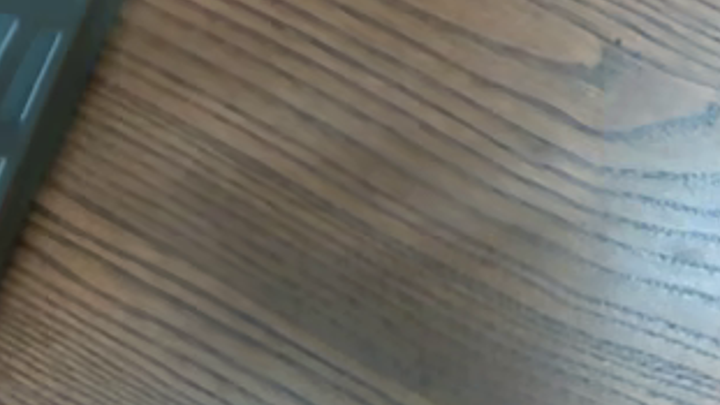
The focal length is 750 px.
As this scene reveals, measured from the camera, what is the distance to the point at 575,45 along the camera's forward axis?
0.22m

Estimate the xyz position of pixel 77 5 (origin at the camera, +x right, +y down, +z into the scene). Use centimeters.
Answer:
(-7.4, -5.2, 20.6)

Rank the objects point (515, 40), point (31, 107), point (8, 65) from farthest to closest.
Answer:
1. point (515, 40)
2. point (31, 107)
3. point (8, 65)

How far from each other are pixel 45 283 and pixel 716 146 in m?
0.22

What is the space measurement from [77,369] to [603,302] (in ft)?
0.56

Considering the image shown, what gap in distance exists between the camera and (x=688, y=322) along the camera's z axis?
221mm

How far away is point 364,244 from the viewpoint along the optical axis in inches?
9.34

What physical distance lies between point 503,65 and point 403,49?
31 millimetres

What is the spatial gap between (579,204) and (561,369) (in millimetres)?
51

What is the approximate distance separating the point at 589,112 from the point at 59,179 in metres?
0.17

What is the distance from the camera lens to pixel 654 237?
0.22 metres

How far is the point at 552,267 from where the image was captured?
22.8 cm

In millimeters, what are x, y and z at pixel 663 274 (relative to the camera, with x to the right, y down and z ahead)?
(93, 22, 222)

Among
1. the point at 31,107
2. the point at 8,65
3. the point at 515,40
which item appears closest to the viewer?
the point at 8,65

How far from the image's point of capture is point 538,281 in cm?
22.9

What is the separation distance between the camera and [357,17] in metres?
0.23

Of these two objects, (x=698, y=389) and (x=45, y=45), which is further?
(x=698, y=389)

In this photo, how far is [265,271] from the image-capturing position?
0.24m

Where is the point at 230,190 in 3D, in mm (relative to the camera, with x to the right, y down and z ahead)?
(-41, -4, 244)

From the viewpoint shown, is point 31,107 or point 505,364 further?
point 505,364

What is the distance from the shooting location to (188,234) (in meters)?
0.25

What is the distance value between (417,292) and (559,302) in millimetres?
44

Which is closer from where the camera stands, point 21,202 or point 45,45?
point 45,45
